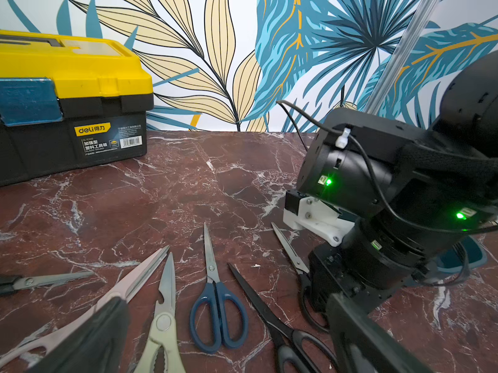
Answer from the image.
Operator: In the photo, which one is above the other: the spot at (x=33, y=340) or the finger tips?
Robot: The finger tips
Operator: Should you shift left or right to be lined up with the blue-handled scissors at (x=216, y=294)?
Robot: Left
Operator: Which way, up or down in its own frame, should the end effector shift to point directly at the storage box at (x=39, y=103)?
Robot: Up
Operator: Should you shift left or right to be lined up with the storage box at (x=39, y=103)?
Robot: Left
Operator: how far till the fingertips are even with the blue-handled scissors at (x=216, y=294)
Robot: 114 mm
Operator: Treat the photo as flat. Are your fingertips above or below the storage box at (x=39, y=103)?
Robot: Below
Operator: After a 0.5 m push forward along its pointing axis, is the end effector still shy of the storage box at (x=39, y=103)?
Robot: Nope
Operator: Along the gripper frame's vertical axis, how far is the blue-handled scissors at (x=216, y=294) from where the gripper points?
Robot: Down 145 mm
